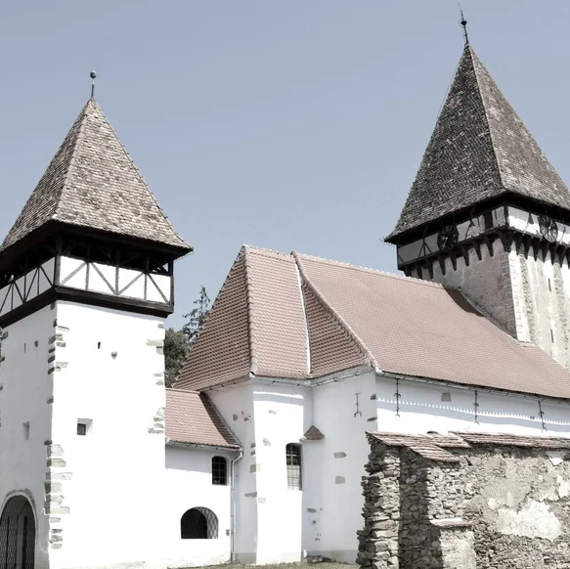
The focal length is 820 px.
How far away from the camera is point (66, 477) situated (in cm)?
1866

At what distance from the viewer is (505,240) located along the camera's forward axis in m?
30.9

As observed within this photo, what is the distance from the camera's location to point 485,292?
3111 cm

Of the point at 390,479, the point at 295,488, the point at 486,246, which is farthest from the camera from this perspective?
the point at 486,246

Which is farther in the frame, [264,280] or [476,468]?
[264,280]

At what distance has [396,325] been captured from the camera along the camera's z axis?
82.4 ft

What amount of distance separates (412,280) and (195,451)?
11.4 m

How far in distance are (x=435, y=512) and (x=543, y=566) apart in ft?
12.7

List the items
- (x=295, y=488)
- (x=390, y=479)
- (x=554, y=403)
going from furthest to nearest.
(x=554, y=403) > (x=295, y=488) > (x=390, y=479)

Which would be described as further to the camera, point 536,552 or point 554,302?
point 554,302

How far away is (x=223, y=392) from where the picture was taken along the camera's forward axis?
23446mm

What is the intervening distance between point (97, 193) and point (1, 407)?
20.1ft

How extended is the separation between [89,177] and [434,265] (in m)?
15.9

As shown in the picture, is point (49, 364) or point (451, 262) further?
point (451, 262)

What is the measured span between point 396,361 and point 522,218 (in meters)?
12.0

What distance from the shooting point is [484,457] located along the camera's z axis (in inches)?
763

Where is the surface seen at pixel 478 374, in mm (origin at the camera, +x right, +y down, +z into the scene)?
(5729, 2677, 24354)

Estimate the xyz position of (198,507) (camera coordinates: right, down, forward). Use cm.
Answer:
(-223, 580, 2139)

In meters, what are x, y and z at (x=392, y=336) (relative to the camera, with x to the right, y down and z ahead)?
(3.15, 1.53, 24.11)

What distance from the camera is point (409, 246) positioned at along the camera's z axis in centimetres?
3430

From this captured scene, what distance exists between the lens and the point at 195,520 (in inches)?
858

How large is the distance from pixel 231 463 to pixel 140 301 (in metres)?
5.10

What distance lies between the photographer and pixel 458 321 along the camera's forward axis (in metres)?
28.3
